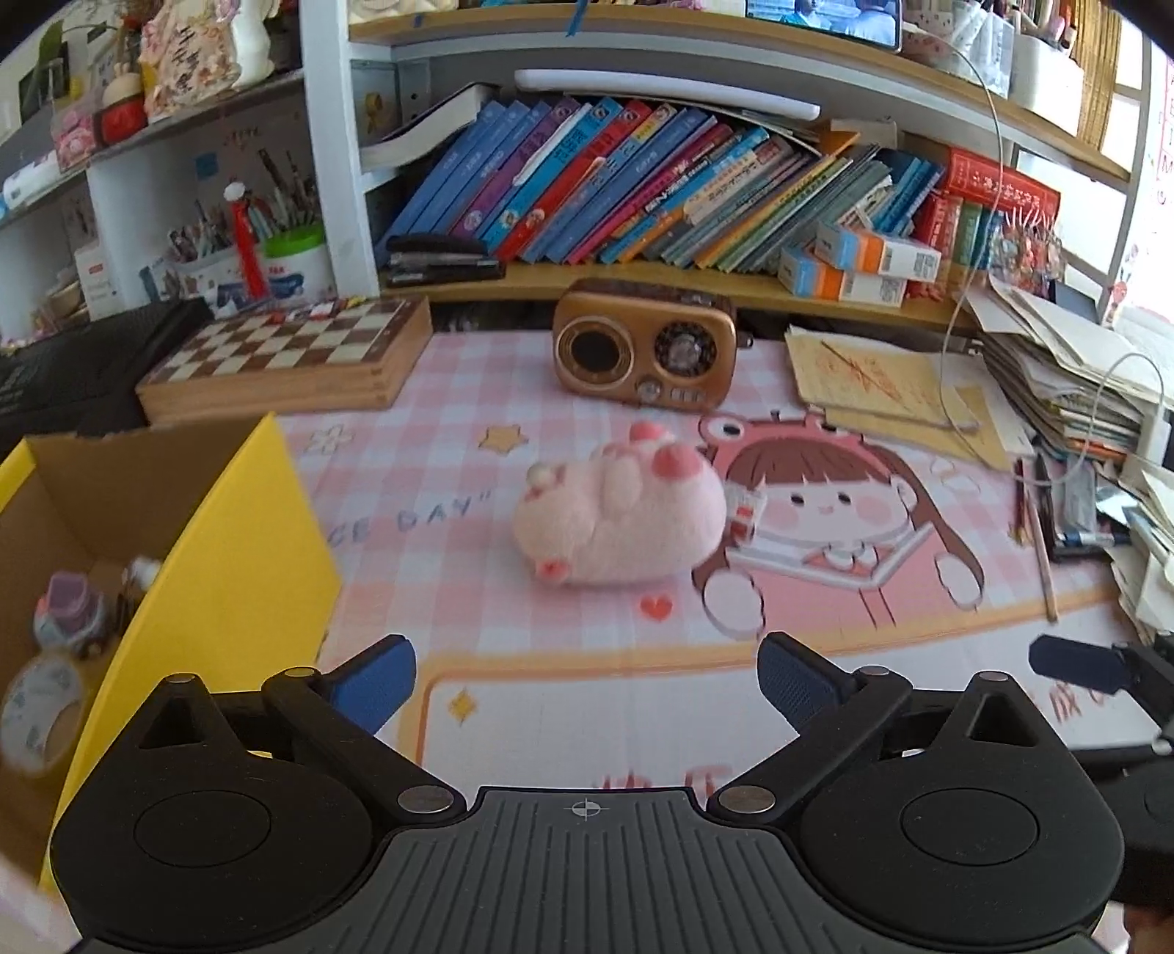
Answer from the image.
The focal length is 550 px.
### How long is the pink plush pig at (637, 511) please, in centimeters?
Approx. 10.2 cm.

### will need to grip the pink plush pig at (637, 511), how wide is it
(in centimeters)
Approx. 6.8 cm.

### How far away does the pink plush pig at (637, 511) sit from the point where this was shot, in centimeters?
Approx. 25.5 cm.

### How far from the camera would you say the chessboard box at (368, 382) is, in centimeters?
Approx. 40.7 cm.

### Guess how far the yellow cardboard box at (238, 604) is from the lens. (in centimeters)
Approx. 18.9 cm.

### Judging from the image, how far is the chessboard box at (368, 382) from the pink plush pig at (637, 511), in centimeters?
Approx. 27.1 cm.

